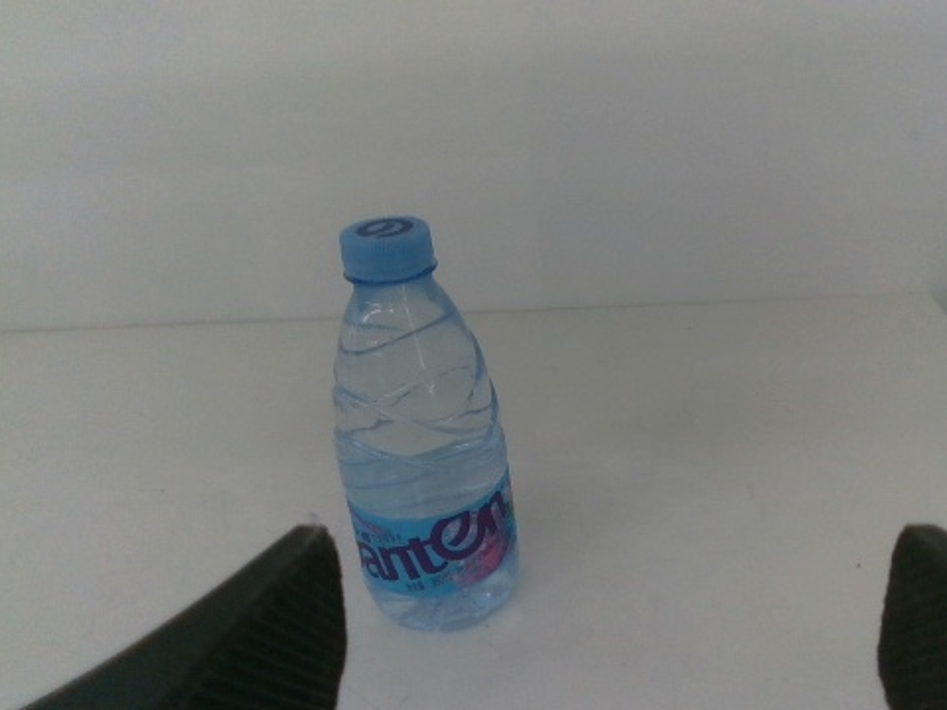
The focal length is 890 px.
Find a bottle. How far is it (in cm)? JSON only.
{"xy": [419, 434], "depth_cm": 32.4}
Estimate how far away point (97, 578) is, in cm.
40.8
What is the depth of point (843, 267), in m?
0.630
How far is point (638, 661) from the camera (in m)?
0.345
